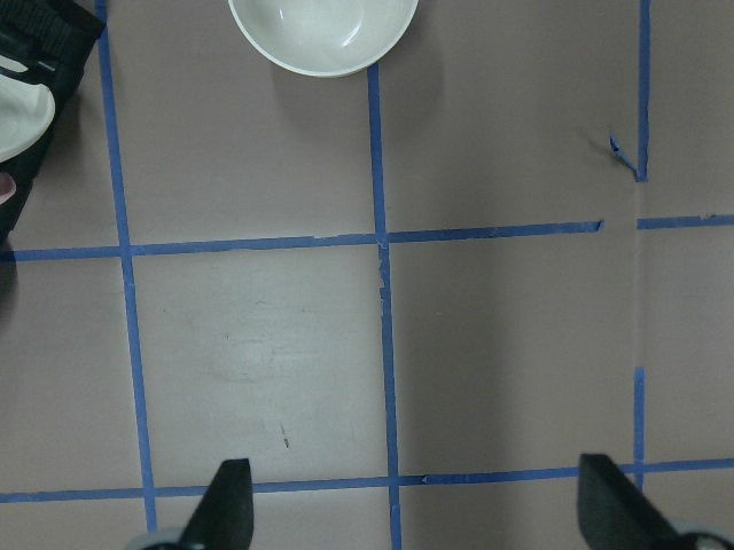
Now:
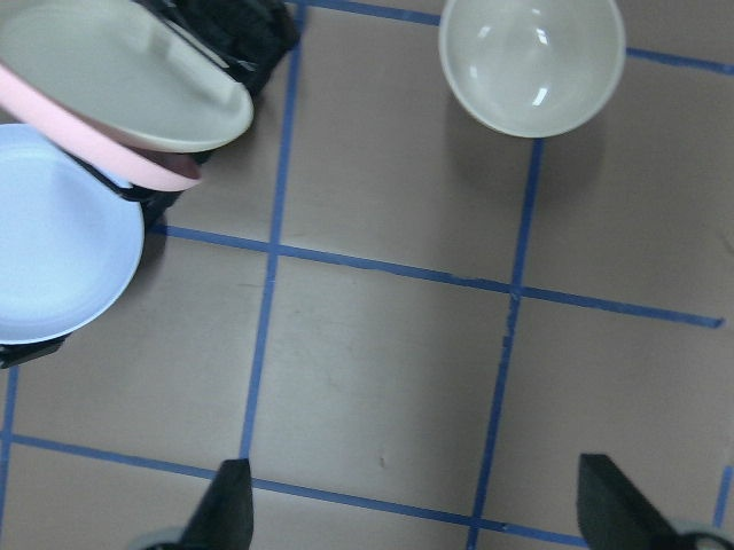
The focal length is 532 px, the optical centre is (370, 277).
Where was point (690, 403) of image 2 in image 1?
[588, 315]
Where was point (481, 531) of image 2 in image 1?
[401, 488]
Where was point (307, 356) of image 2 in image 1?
[187, 353]
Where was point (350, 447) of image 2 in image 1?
[252, 435]
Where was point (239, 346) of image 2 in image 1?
[114, 357]
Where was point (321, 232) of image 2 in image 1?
[169, 222]
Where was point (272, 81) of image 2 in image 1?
[86, 77]
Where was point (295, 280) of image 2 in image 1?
[154, 278]
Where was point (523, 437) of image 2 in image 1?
[425, 386]
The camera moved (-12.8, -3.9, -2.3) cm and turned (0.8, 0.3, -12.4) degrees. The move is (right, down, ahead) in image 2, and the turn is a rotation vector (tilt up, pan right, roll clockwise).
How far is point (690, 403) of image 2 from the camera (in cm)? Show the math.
In image 1: (588, 315)
Lens distortion: small
Without the rotation = (588, 315) rotated by (-0.8, -0.3, 12.4) degrees = (571, 368)
Disparity in x = 571 - 690 = -119 px
Pixels from centre = 571 - 370 = 201 px
Depth = (focal length · move right - pixels from centre · move ahead) / disparity = (532 · (-12.8) - 201 · (-2.3)) / (-119) = (-6809.6 - (-462.3)) / (-119) = -6347.3 / (-119) = 53.3 cm
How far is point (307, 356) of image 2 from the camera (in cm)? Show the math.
In image 1: (187, 353)
Lens distortion: small
Without the rotation = (187, 353) rotated by (-0.8, -0.3, 12.4) degrees = (171, 319)
Disparity in x = 171 - 307 = -136 px
Pixels from centre = 171 - 370 = -199 px
Depth = (focal length · move right - pixels from centre · move ahead) / disparity = (532 · (-12.8) - (-199) · (-2.3)) / (-136) = (-6809.6 - 457.7) / (-136) = -7267.3 / (-136) = 53.4 cm
